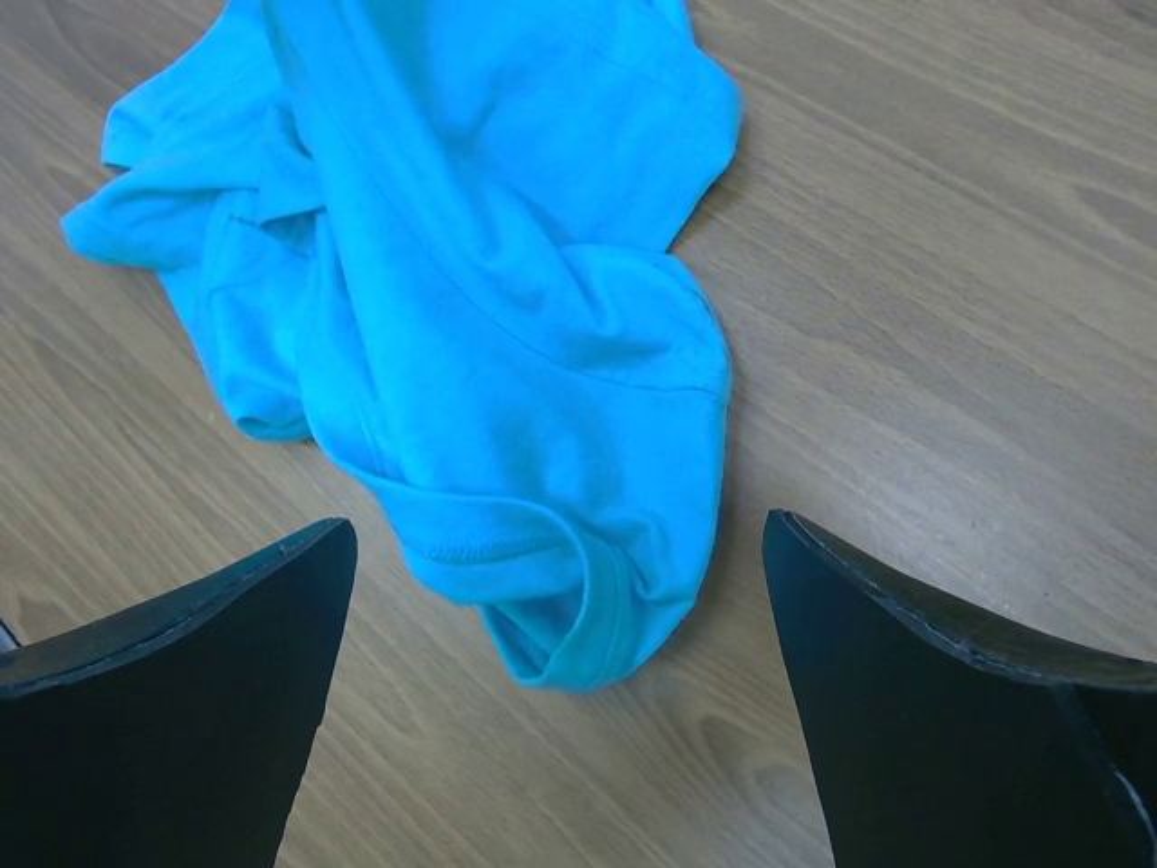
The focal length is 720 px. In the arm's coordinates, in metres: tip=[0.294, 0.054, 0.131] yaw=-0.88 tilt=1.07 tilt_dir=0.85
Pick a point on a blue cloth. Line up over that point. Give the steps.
Blue cloth: at (404, 212)
Spot straight below the gripper: (637, 542)
Error right in the image: about -0.061 m
Error up in the image: about 0.100 m
Image right, in the arm's axes = (cos(yaw), sin(yaw)) = (cos(-0.88), sin(-0.88)) = (0.637, -0.771)
Image up, in the arm's axes = (-sin(yaw), cos(yaw)) = (0.771, 0.637)
Move = error right * image right + error up * image up = -0.061 * (0.637, -0.771) + 0.100 * (0.771, 0.637) = (0.038, 0.111) m
Goal = tip + move = (0.294, 0.054) + (0.038, 0.111) = (0.332, 0.165) m
Distance to move = sqrt(0.038^2 + 0.111^2) = 0.117 m
Lined up already (within 0.02 m)? 0.117 >= 0.02, so no
